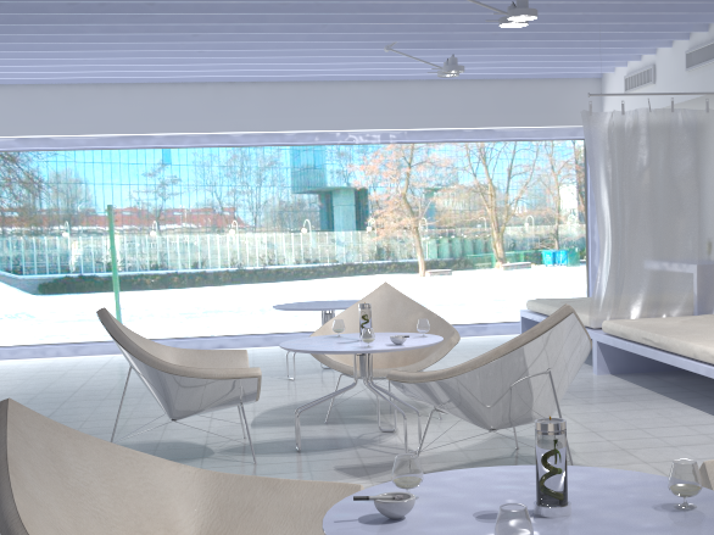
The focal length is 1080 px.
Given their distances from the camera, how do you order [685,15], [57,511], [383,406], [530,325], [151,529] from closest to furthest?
[57,511]
[151,529]
[383,406]
[685,15]
[530,325]

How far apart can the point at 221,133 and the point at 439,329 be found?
4.39 metres

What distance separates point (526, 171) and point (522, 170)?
59mm

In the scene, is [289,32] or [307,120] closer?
[289,32]

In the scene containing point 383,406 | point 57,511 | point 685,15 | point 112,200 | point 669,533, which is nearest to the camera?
point 669,533

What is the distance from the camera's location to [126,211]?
11.8 metres

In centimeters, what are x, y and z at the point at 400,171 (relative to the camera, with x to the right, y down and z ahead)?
(48, -106, 1204)

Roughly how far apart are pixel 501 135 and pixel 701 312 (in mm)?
3393

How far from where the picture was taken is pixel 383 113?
33.5ft

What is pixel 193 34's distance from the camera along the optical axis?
26.0 feet

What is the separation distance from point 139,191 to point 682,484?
10.2 meters

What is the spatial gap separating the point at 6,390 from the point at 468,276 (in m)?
5.66

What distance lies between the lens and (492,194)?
39.9 ft

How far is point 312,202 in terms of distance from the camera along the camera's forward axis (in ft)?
39.2

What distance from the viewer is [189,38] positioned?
7.93 meters

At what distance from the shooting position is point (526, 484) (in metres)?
2.33

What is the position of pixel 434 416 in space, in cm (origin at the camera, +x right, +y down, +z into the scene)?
(45, 86, 621)

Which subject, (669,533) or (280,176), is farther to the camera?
(280,176)

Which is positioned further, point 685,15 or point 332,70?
point 332,70

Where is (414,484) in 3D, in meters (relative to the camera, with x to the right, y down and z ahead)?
(0.12, 0.45, 2.23)

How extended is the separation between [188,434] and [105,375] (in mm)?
2862

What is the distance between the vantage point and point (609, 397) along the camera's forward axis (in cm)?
657

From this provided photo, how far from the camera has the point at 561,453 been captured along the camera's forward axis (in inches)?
80.9
